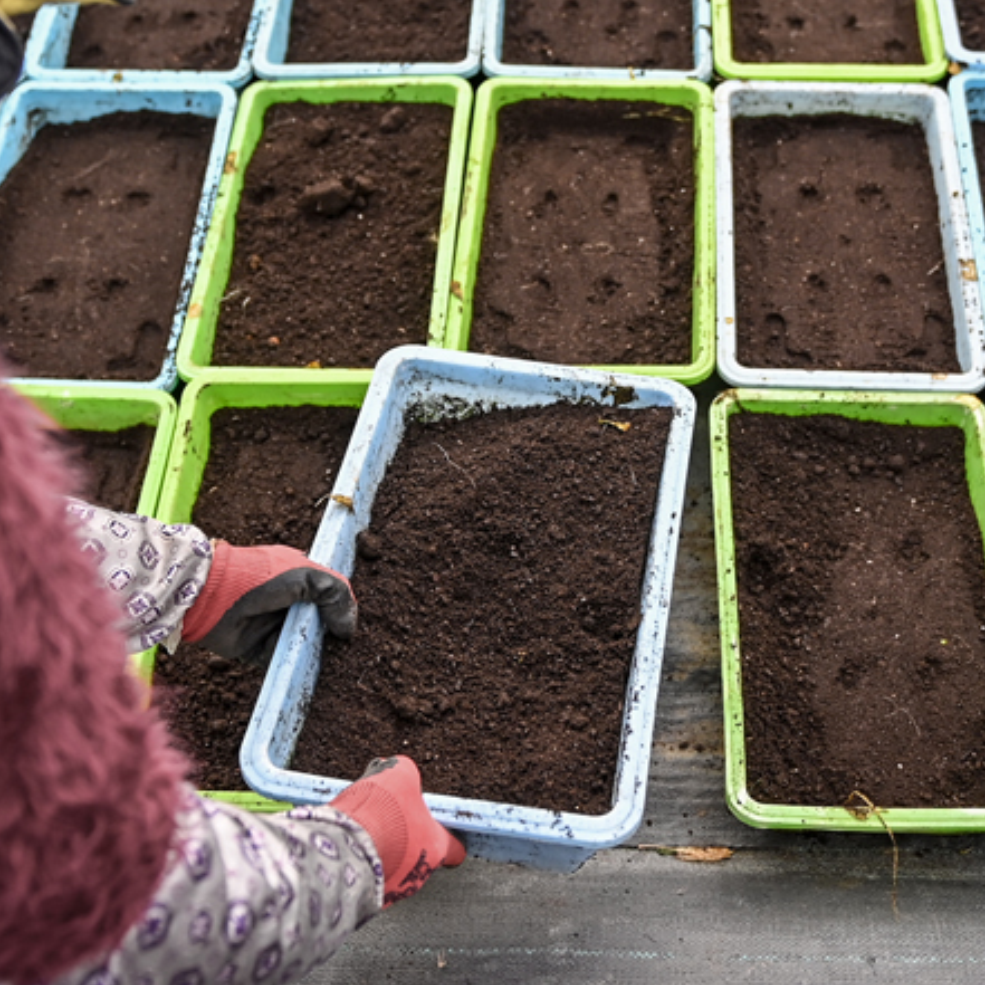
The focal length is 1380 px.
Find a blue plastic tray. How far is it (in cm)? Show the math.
Position in the image: (342, 548)
Endpoints: (472, 852), (508, 360)
Apparent span = √((508 - 472)² + (852 - 360)²) = 493 px
Physical span ≈ 34.9 cm
Depth = focal length · physical span / apparent span = 1380 · 34.9 / 493 = 97.7 cm
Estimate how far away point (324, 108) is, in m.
1.364
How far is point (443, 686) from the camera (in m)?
0.993
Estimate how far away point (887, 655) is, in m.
1.077
